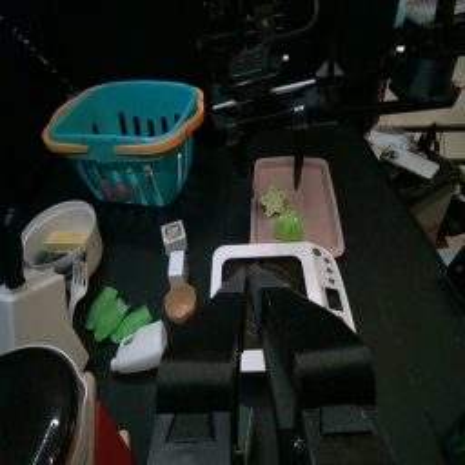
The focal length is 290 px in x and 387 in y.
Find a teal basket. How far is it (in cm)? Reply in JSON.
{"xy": [128, 128], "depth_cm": 57.4}
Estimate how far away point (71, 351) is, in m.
0.315
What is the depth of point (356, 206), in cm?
48.1
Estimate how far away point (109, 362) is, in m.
0.346
